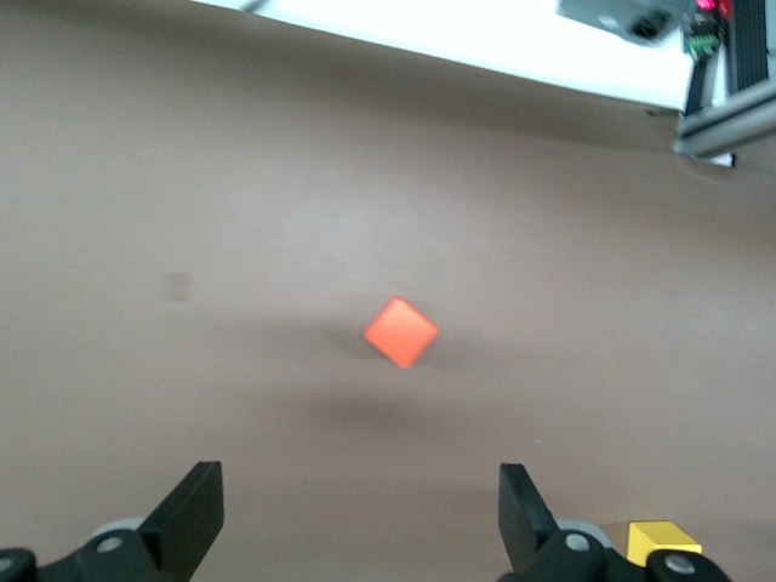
How far must the end effector move forward until its tips are level with the orange cube?
28.0 centimetres.

Along the hand's up/down axis, how far is the orange cube from the gripper's pointing line?
Up: 0.3 centimetres.

By how much, and which way, is the orange cube off to the side of the gripper?
Right: 1.8 centimetres.

